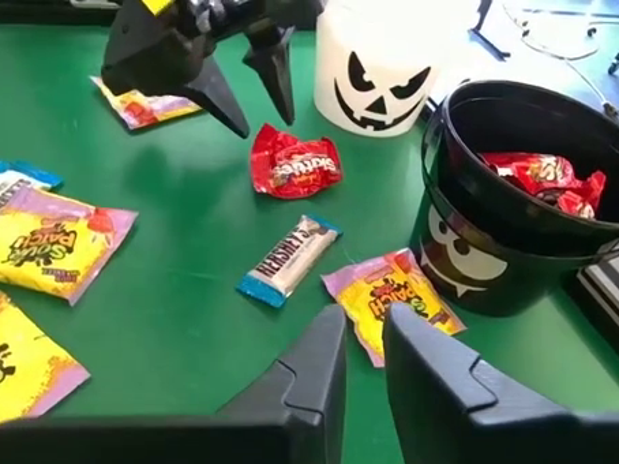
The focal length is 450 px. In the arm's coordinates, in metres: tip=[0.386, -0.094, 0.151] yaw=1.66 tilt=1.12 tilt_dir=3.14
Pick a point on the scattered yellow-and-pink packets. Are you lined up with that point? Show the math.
Scattered yellow-and-pink packets: pixel (34, 238)
Going straight down, the gripper lands: below the picture
Error right in the picture ~ -0.172 m
Error up in the picture ~ 0.134 m
Picture right, in the arm's axes = (cos(yaw), sin(yaw)) = (cos(1.66), sin(1.66)) = (-0.089, 0.996)
Picture up, in the arm's axes = (-sin(yaw), cos(yaw)) = (-0.996, -0.089)
Move = error right * picture right + error up * picture up = -0.172 * (-0.089, 0.996) + 0.134 * (-0.996, -0.089) = (-0.118, -0.183) m
Target = tip + move = (0.386, -0.094) + (-0.118, -0.183) = (0.268, -0.277) m
Distance to move = sqrt((-0.118)**2 + (-0.183)**2) = 0.218 m
Lined up (within 0.02 m)? 0.218 >= 0.02, so no
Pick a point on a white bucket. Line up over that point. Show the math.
White bucket: pixel (390, 68)
Going straight down, the gripper lands: below the picture
Error right in the picture ~ 0.057 m
Error up in the picture ~ 0.314 m
Picture right, in the arm's axes = (cos(yaw), sin(yaw)) = (cos(1.66), sin(1.66)) = (-0.089, 0.996)
Picture up, in the arm's axes = (-sin(yaw), cos(yaw)) = (-0.996, -0.089)
Move = error right * picture right + error up * picture up = 0.057 * (-0.089, 0.996) + 0.314 * (-0.996, -0.089) = (-0.318, 0.029) m
Target = tip + move = (0.386, -0.094) + (-0.318, 0.029) = (0.068, -0.065) m
Distance to move = sqrt((-0.318)**2 + 0.029**2) = 0.319 m
Lined up before moving (within 0.02 m)? 0.319 >= 0.02, so no
